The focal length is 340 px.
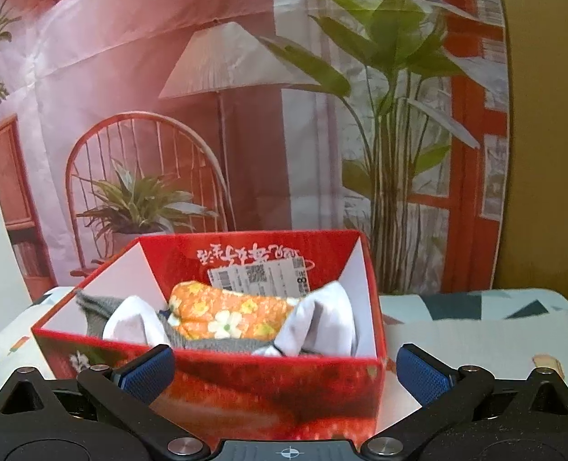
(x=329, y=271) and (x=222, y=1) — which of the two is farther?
(x=222, y=1)

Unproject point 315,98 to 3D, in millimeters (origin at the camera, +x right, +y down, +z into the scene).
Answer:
(50, -217, 525)

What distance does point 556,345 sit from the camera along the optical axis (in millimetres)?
315

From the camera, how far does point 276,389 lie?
0.208 meters

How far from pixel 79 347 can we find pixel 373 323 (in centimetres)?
23.4

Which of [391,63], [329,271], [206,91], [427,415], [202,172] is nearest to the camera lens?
[427,415]

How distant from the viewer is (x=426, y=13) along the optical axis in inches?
17.02

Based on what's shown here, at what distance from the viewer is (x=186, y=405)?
23.0 cm

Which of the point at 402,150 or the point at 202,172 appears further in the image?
the point at 202,172

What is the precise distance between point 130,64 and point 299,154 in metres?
0.372

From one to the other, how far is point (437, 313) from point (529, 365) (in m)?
0.157

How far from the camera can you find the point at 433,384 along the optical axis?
0.092 meters

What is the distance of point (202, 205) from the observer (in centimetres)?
63.1

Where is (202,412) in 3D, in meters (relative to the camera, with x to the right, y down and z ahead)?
(-0.064, 0.139, 0.230)

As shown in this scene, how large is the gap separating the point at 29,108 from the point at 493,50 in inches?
38.39

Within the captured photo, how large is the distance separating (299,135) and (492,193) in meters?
0.349

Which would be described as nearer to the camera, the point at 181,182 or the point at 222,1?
the point at 222,1

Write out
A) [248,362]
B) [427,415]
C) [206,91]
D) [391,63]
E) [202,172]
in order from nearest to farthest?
[427,415] → [248,362] → [391,63] → [206,91] → [202,172]

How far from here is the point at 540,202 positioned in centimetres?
46.8

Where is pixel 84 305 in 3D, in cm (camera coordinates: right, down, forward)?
(-20.2, 7.0, 29.4)

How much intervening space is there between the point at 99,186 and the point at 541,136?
0.855 m

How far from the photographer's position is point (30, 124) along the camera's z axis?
630 mm

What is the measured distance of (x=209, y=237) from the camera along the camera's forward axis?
42.6 cm
